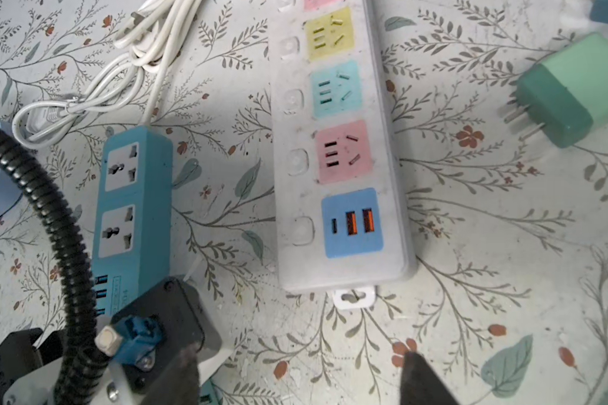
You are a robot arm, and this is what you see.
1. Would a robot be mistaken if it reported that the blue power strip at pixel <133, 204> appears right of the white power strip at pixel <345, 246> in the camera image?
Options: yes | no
yes
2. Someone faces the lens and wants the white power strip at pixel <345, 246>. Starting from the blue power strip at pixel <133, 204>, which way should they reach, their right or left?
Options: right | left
left
